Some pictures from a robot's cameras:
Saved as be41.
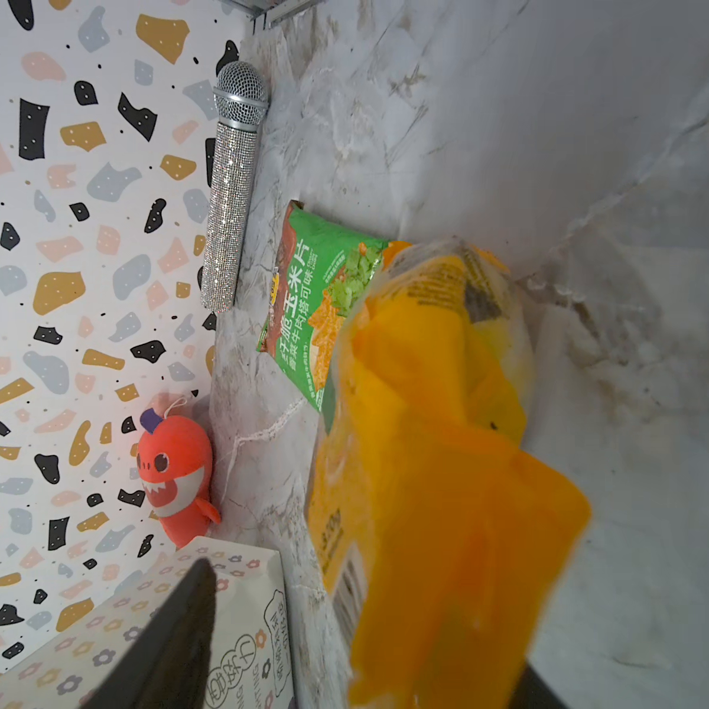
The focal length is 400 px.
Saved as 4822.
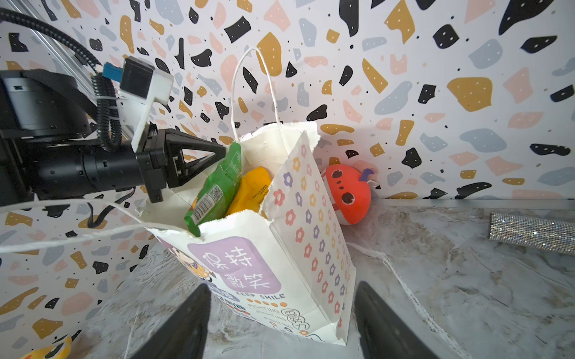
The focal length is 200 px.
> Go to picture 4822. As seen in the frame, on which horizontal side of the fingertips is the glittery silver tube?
Right
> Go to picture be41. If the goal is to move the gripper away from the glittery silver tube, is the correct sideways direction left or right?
Right
